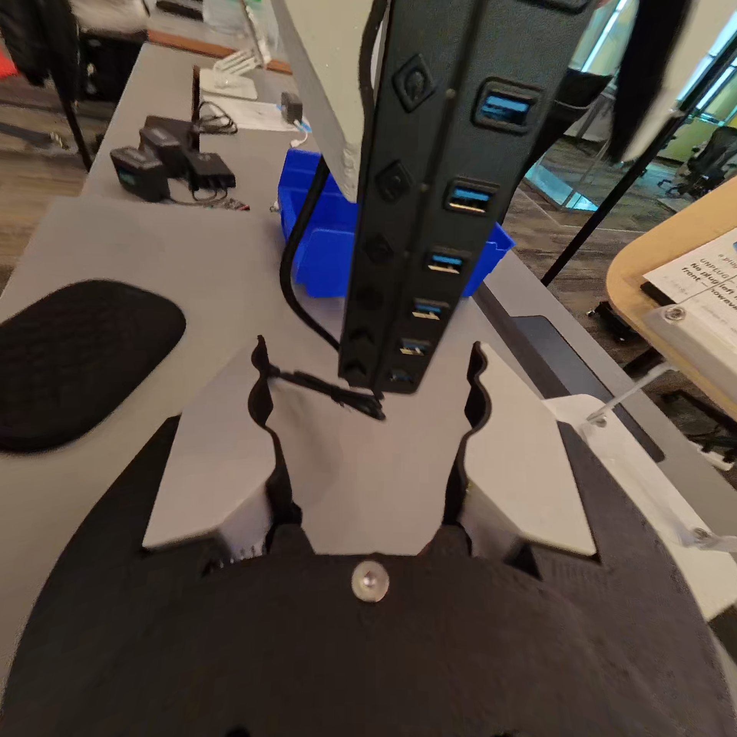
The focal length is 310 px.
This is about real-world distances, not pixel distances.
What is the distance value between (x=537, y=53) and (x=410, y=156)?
35 mm

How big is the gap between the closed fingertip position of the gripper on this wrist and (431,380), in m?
0.237

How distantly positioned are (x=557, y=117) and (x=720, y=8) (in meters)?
1.218

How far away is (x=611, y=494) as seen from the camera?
0.223 ft

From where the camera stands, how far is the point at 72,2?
1.267m

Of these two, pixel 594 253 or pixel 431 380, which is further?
pixel 594 253

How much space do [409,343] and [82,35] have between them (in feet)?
7.386

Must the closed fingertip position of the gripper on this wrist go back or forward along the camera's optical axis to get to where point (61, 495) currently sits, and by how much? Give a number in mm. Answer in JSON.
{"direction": "forward", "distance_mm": 72}

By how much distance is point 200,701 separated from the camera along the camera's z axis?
0.038 metres

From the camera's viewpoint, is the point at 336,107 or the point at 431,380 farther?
the point at 431,380

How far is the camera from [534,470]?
0.239 feet

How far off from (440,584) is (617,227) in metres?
4.324

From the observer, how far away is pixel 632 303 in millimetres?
258

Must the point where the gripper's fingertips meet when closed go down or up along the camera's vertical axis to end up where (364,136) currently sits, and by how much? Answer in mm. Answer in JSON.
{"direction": "up", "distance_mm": 46}

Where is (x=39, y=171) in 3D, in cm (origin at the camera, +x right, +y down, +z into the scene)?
(-171.9, -103.3, 161.7)

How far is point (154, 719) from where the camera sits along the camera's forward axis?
0.037 metres

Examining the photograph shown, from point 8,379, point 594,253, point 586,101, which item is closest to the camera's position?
point 8,379

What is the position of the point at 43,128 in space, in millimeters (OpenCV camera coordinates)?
(-1958, -1451, 1866)

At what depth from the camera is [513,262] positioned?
61.3cm

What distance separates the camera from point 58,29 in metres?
1.247

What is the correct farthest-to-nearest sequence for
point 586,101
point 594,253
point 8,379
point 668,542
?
point 594,253 → point 586,101 → point 668,542 → point 8,379

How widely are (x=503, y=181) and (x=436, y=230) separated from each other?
0.076 feet

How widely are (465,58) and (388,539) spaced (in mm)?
283

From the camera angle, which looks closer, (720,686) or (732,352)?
(720,686)

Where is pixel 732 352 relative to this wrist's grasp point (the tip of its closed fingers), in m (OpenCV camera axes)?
(0.240, 0.004, 0.052)

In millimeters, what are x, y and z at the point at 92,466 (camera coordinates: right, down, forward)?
(-215, 76, 240)

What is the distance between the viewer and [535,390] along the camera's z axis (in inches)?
15.85
